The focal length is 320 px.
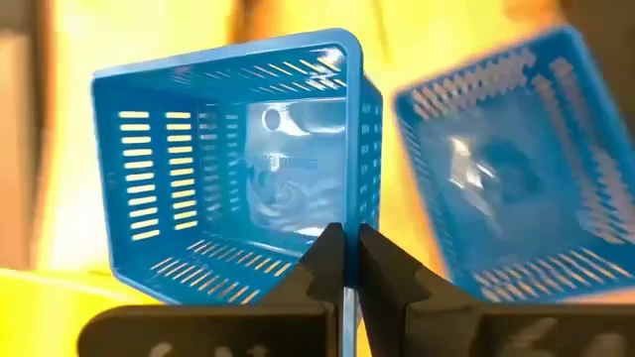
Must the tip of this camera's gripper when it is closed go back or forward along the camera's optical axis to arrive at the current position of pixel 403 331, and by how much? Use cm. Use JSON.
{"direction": "back", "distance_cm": 5.0}

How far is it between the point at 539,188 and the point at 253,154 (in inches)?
8.36

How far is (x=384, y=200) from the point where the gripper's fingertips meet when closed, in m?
0.17

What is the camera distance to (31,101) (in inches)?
15.36

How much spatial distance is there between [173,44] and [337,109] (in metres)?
0.23

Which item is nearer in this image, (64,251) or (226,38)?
(226,38)

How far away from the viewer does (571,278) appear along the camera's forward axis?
21.5 centimetres

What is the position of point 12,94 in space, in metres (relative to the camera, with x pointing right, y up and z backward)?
(-0.382, 0.108, -0.395)

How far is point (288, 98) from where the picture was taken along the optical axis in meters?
0.19

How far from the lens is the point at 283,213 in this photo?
197mm

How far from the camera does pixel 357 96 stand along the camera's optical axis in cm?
9.3

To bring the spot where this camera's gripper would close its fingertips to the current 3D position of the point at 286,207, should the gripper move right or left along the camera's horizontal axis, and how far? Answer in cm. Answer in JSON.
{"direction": "left", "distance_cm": 3.1}

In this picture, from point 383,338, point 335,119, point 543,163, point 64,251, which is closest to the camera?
point 383,338

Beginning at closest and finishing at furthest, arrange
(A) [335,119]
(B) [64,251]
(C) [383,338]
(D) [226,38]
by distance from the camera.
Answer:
(C) [383,338] < (A) [335,119] < (D) [226,38] < (B) [64,251]

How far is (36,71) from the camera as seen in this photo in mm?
391

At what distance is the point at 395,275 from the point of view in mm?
69

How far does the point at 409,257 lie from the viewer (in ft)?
0.26

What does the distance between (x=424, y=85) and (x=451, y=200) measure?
0.10 metres

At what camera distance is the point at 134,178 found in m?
0.19

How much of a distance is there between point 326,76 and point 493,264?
203 millimetres

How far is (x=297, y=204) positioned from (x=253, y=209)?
0.03 m

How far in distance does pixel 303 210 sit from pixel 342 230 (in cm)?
9.4

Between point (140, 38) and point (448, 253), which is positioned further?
point (140, 38)

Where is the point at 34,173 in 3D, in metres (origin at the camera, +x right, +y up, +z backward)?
(-0.346, 0.010, -0.384)

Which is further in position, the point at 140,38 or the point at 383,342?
the point at 140,38

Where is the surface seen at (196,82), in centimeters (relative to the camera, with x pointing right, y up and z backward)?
(-6.2, 5.0, -16.1)

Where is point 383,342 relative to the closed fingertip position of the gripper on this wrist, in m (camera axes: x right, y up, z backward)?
(0.004, -0.017, 0.038)
